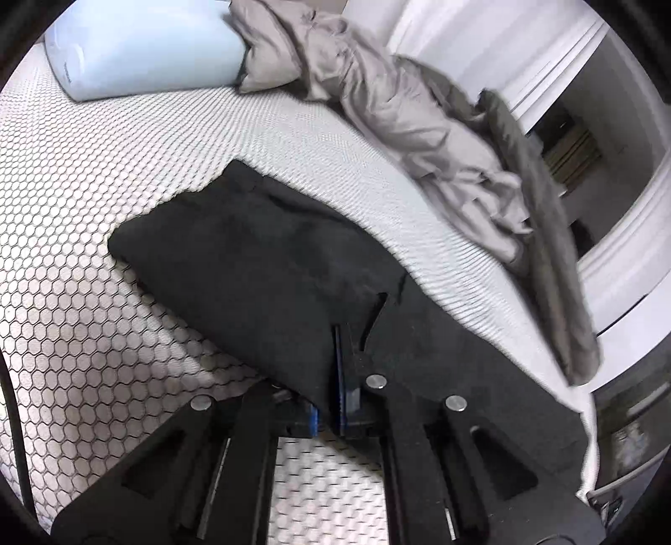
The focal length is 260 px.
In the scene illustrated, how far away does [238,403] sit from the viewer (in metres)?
0.073

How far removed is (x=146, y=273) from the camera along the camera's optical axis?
124mm

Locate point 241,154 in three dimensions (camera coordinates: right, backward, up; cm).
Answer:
(-11.8, -30.2, 15.6)

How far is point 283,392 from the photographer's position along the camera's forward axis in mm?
78

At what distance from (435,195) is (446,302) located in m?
0.316

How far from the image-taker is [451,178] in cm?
54.9

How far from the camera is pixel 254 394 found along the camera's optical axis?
0.075m

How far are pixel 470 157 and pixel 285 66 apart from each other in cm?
49.3

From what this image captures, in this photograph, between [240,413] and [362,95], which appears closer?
[240,413]

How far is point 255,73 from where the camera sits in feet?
1.289

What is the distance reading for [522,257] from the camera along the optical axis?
578 mm

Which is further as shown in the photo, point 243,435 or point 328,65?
point 328,65

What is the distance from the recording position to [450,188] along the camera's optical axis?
55.3cm

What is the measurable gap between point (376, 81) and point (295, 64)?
0.693ft

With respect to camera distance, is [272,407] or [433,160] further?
[433,160]

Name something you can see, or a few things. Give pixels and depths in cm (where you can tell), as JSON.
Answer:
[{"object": "light blue pillow", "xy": [143, 46]}, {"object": "crumpled grey sheet", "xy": [394, 109], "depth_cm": 52.9}]

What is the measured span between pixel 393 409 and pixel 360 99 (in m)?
0.659

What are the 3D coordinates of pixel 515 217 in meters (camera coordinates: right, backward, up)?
(0.480, -0.532, 0.140)
